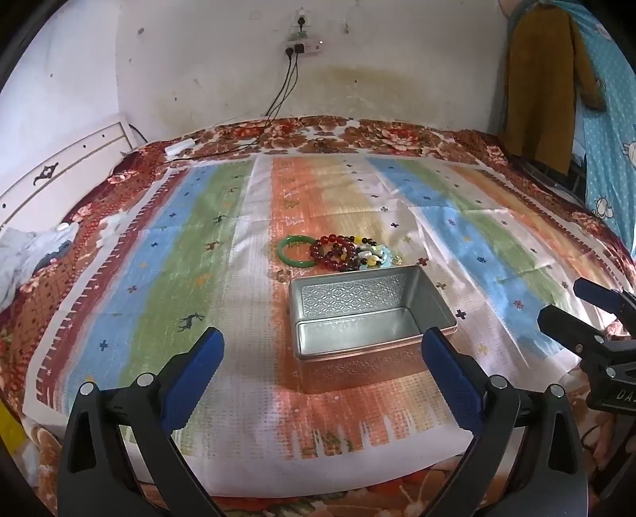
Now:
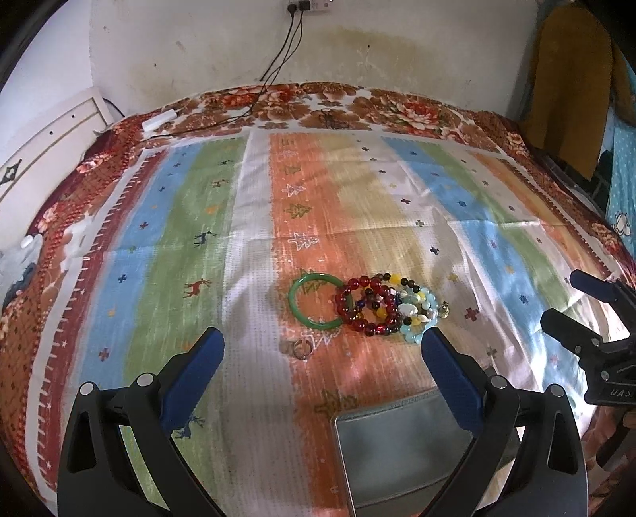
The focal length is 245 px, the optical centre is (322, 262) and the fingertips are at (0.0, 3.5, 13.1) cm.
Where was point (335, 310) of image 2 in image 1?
[310, 256]
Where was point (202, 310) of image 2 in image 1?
[215, 258]
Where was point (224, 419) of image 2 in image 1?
[220, 315]
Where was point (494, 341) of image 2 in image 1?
[443, 279]
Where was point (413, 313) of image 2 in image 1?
[367, 255]
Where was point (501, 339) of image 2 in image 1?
[451, 278]
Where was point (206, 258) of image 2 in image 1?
[221, 229]
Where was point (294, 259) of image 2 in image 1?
[284, 230]
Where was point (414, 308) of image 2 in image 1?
[369, 252]
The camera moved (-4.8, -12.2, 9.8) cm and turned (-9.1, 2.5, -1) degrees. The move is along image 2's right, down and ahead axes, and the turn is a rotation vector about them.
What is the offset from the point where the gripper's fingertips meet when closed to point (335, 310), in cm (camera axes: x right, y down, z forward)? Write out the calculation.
In image 1: (310, 256)
Lens distortion: small
With the camera's turn undone = (310, 256) rotated by (9.1, -2.5, 1) degrees = (299, 216)
Parallax in y = 216 − 310 = -94 px
Pixels from centre = 216 − 262 = -46 px
Depth = (focal length × move down − pixels from centre × move ahead) ÷ parallax = (245 × (-12.2) − (-46) × 9.8) ÷ (-94) = (-2989 − (-450.8)) ÷ (-94) = -2538.2 ÷ (-94) = 27.0 cm
Right of the camera = (x − centre x) × depth ÷ focal length = (335 − 322) × 27.0 ÷ 245 = 1.4 cm
Down from the camera = (y − centre y) × depth ÷ focal length = (310 − 262) × 27.0 ÷ 245 = 5.3 cm
From the fingertips = (right, down, depth) − fingertips = (1.4, 5.3, 27.0) − (0.0, 3.5, 13.1) = (1.4, 1.8, 13.9) cm
Would the fingertips close on that exact spot? no
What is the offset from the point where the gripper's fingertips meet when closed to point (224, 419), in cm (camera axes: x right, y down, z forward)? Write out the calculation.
In image 1: (220, 315)
Lens distortion: too large to triangulate
Estimated depth ≈ 17.4 cm
Right of the camera ≈ -8.8 cm
Down from the camera ≈ 14.1 cm
From the fingertips = (right, down, depth) − fingertips = (-8.8, 14.1, 17.4) − (0.0, 3.5, 13.1) = (-8.8, 10.6, 4.3) cm
Would the fingertips close on that exact spot? no
